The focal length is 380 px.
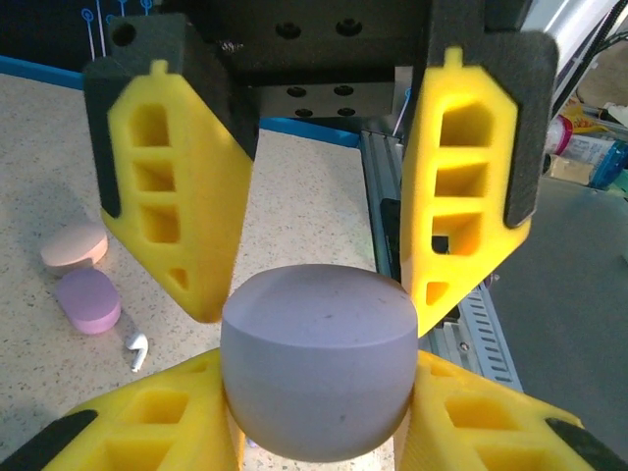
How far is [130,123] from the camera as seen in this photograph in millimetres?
90

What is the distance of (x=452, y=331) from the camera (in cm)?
40.5

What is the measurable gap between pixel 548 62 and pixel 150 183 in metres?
0.093

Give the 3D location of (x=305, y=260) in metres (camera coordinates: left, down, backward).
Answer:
(0.009, 0.029, -0.435)

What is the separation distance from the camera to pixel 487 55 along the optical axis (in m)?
0.075

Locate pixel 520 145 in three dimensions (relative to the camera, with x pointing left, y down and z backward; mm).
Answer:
(-43, -18, -78)

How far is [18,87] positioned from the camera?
1.851 feet

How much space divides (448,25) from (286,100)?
68 mm

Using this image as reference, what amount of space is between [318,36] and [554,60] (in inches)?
2.24

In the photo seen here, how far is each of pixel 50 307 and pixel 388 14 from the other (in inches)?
14.13

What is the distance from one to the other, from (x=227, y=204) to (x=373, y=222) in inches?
16.34

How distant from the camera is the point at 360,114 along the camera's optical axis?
14.1 centimetres

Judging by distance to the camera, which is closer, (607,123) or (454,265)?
(454,265)

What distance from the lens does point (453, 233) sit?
9.8 centimetres

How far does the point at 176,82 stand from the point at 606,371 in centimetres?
51.4

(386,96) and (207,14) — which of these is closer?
(207,14)

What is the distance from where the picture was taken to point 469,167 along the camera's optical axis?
82mm

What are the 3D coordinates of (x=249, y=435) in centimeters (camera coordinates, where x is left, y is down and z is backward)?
(1.2, 3.6, -6.8)

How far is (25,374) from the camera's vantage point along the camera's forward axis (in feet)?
0.931

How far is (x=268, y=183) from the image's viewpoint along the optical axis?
0.527 meters

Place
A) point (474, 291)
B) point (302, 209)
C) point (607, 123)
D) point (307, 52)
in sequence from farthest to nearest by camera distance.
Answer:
point (607, 123), point (302, 209), point (474, 291), point (307, 52)

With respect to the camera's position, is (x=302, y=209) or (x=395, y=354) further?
(x=302, y=209)

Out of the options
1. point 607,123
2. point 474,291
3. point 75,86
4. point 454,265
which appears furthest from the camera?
point 607,123
